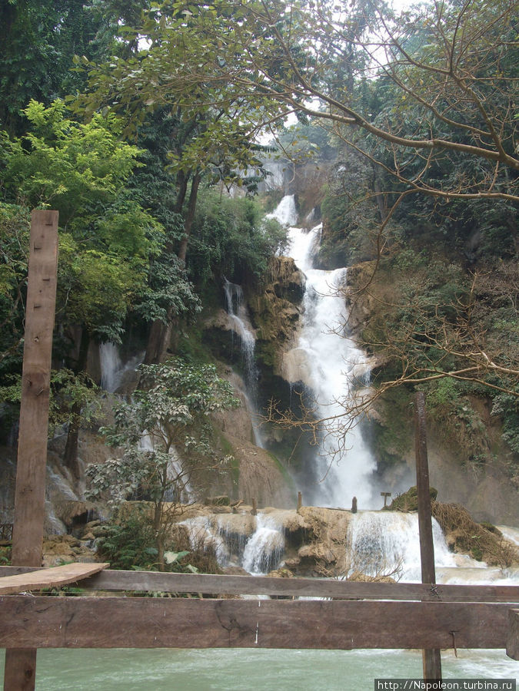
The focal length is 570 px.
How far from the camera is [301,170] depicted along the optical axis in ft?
120

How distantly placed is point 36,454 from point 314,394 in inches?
648

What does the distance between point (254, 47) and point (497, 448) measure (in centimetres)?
1617

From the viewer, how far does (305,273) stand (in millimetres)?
25141

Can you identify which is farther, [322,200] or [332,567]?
[322,200]

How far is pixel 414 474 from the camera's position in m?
19.0

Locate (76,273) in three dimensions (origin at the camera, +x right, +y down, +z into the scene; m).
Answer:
(-3.86, -1.52, 11.98)

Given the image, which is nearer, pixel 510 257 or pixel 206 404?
pixel 206 404

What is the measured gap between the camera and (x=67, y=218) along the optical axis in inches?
529

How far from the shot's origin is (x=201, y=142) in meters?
4.86

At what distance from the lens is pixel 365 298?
21.6 metres

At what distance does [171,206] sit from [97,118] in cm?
495

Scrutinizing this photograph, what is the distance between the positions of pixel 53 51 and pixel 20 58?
3.83ft

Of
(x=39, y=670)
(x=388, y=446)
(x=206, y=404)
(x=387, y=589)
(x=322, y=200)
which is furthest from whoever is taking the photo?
(x=322, y=200)

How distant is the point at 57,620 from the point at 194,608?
67 centimetres

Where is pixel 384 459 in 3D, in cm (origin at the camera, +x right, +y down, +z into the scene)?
(428, 392, 1953)

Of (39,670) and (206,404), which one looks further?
(206,404)

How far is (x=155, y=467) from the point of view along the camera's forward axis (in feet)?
33.8

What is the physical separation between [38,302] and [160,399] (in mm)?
5825

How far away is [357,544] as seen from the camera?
495 inches

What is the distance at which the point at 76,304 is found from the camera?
12961mm

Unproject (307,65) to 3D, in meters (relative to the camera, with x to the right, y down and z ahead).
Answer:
(0.46, -2.65, 5.38)

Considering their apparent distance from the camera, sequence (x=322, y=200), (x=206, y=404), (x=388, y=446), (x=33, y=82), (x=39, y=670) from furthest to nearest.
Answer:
1. (x=322, y=200)
2. (x=388, y=446)
3. (x=33, y=82)
4. (x=206, y=404)
5. (x=39, y=670)
